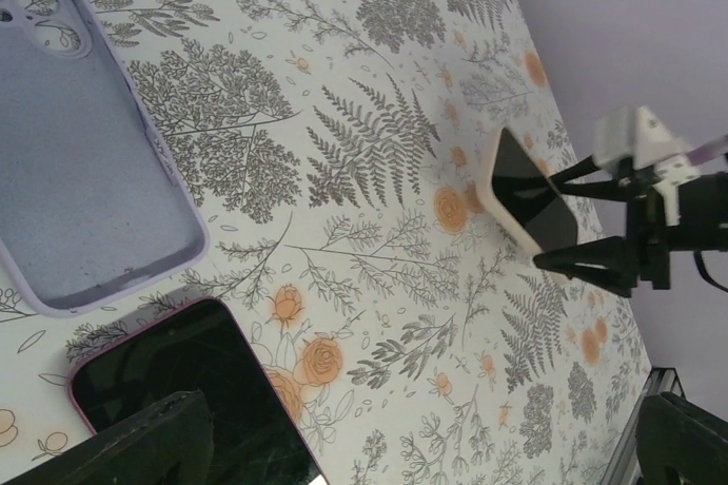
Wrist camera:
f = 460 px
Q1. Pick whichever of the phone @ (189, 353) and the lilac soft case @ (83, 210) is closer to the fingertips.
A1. The phone

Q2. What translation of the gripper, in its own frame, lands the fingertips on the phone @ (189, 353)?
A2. 10.7 cm left / 5.9 cm down / 9.6 cm forward

